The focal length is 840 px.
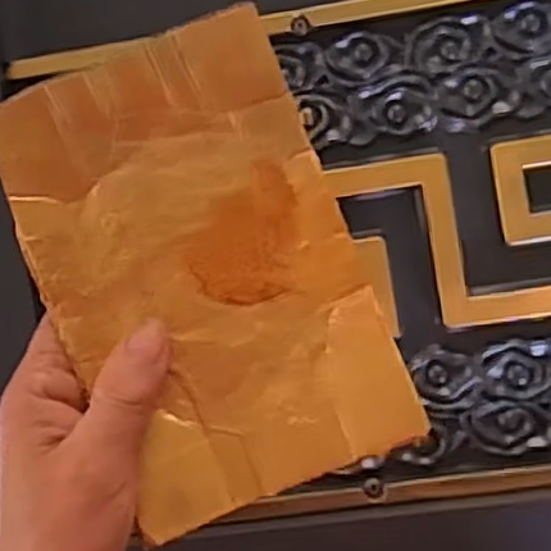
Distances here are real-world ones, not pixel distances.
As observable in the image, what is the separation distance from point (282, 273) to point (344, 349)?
0.116 feet

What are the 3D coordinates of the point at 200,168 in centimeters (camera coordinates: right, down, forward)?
(-2.8, -4.0, 30.9)

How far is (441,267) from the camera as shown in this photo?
17.83 inches

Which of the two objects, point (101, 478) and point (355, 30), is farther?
point (355, 30)

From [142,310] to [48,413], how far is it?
50mm

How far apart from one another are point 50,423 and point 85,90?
0.12 metres

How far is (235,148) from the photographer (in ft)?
1.01

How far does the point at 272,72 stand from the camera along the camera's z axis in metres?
0.30

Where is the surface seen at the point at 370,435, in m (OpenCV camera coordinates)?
(0.034, 0.057, 0.309)

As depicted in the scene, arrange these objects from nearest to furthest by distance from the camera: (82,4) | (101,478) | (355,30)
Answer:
(101,478) → (355,30) → (82,4)

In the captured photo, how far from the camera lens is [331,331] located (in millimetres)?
315

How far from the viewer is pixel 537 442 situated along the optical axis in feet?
1.51

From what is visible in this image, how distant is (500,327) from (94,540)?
0.26m

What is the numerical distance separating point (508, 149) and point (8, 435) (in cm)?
29.1

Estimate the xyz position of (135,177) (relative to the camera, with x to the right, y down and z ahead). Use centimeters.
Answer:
(-5.2, -3.6, 30.7)

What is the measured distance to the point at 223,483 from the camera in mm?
310

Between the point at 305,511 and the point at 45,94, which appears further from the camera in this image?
the point at 305,511

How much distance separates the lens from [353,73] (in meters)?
0.45

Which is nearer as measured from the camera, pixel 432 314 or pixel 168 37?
pixel 168 37

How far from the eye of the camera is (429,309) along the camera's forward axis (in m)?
0.47

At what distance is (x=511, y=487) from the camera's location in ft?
1.52

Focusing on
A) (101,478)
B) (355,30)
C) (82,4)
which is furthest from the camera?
(82,4)

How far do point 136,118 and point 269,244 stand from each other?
6.8cm
